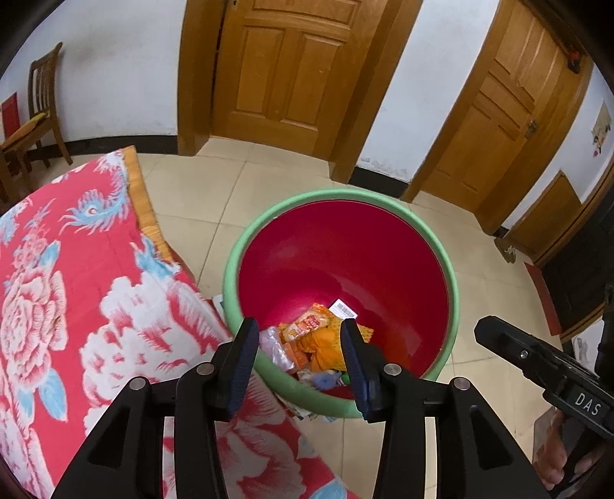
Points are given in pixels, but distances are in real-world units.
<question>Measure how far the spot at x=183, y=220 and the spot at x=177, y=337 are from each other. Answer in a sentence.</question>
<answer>The actual distance between the spot at x=183, y=220 and the spot at x=177, y=337 is close to 35.1 in.</answer>
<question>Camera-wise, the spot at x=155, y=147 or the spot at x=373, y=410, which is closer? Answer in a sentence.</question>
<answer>Looking at the spot at x=155, y=147 and the spot at x=373, y=410, the camera sits closer to the spot at x=373, y=410.</answer>
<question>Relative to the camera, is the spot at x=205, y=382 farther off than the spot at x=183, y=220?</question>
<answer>No</answer>
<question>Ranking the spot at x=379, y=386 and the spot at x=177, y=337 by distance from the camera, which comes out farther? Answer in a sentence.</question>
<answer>Seen from the camera, of the spot at x=379, y=386 and the spot at x=177, y=337 the further one is the spot at x=177, y=337.</answer>
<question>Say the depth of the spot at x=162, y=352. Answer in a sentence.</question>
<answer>In camera coordinates, the spot at x=162, y=352 has a depth of 4.8 in.</answer>
